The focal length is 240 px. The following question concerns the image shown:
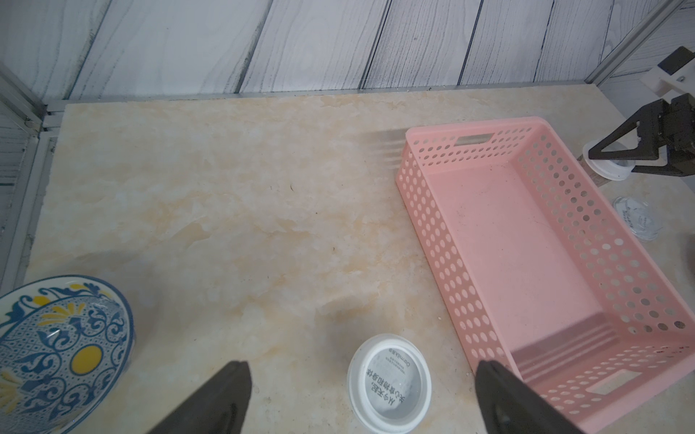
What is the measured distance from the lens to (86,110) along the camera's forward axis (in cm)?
33.9

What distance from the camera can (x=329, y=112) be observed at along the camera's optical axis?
0.422 meters

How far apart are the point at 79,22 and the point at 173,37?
93 mm

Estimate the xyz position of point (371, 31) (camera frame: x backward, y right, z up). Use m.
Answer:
(-0.411, 0.028, 0.311)

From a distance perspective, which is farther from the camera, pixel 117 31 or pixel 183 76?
pixel 183 76

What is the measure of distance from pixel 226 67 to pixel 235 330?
37.2cm

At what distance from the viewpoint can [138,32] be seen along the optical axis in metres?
0.321

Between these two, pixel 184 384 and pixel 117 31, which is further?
pixel 117 31

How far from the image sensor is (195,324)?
25.3cm

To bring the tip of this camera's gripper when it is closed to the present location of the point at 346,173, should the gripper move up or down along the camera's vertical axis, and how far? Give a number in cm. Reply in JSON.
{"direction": "up", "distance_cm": 12.8}

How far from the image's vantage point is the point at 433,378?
0.272 metres

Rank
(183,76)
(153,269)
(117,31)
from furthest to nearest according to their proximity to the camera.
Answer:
(183,76)
(117,31)
(153,269)

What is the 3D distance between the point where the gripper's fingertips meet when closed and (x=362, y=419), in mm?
132

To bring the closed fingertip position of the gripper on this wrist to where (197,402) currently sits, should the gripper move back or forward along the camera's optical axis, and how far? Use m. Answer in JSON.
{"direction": "back", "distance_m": 0.026}

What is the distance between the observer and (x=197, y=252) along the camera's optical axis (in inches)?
11.20

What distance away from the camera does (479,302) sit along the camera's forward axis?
244 mm

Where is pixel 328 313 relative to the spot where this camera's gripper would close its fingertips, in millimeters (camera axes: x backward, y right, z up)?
(-186, -30, -42)

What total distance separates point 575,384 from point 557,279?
0.135 m

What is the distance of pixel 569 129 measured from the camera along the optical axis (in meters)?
0.531

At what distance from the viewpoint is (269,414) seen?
9.16 inches

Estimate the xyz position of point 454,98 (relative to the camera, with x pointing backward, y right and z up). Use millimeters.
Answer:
(-504, 206, 251)

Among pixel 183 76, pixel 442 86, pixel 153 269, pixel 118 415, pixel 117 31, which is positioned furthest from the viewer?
pixel 442 86

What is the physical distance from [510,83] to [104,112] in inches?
31.13

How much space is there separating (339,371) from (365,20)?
1.576 feet

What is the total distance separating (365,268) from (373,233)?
4.9 centimetres

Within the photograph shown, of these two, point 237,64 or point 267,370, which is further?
point 237,64

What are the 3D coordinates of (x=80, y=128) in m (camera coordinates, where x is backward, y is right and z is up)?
(-0.326, -0.368, 0.125)
